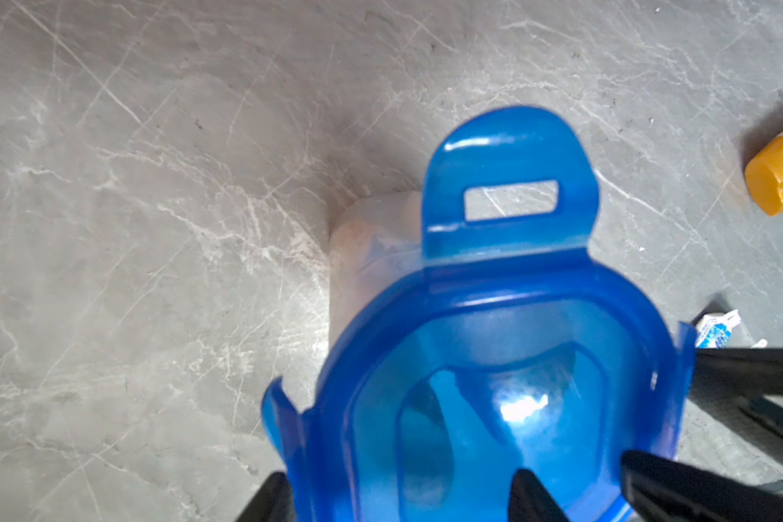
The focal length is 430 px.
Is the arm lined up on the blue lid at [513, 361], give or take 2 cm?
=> No.
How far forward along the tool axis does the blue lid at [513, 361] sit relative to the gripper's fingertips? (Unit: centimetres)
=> Roughly 0.6 cm.
